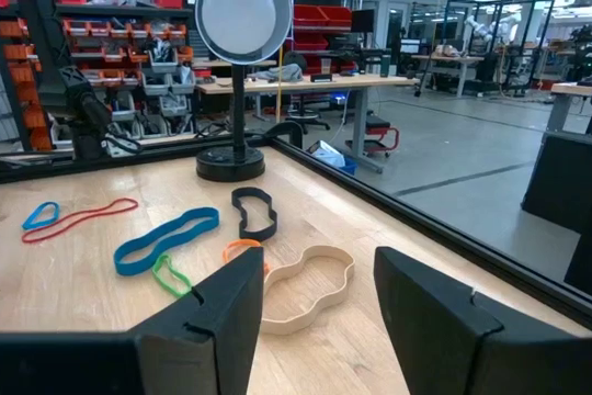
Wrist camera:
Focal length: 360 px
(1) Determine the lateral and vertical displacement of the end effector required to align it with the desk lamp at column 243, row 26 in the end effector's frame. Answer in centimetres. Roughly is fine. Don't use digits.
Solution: six centimetres to the left; ten centimetres up
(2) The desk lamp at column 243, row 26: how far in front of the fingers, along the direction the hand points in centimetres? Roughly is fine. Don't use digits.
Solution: forty-two centimetres
